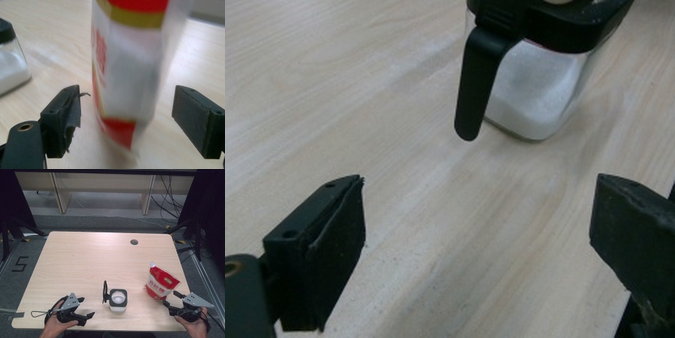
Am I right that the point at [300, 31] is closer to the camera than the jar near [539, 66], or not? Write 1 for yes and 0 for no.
0
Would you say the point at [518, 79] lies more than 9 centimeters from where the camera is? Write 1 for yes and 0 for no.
1
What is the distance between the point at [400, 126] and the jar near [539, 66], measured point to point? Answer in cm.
About 9.3 centimeters.
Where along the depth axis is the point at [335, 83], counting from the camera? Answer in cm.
About 22.2 centimeters.
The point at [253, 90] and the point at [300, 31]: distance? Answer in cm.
About 7.7 centimeters.
